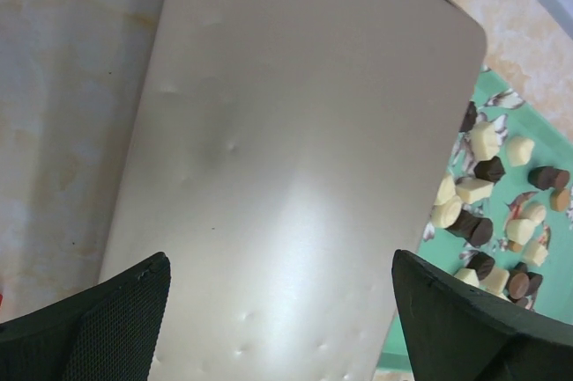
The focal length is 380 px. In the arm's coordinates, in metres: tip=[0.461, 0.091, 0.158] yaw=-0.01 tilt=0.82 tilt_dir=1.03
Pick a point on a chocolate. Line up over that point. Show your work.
Chocolate: pixel (488, 169)
Spot straight below the gripper: (223, 226)
Error right in the image ≈ 0.301 m
Error up in the image ≈ 0.018 m
Image right, in the arm's axes = (cos(yaw), sin(yaw)) = (cos(-0.01), sin(-0.01)) = (1.000, -0.010)
Image up, in the arm's axes = (-sin(yaw), cos(yaw)) = (0.010, 1.000)
Move = error right × image right + error up × image up = 0.301 × (1.000, -0.010) + 0.018 × (0.010, 1.000) = (0.301, 0.015) m
New position = tip + move = (0.461, 0.091) + (0.301, 0.015) = (0.762, 0.106) m
Length of the move = √(0.301² + 0.015²) = 0.301 m
Lined up already (within 0.02 m)? 0.301 ≥ 0.02, so no
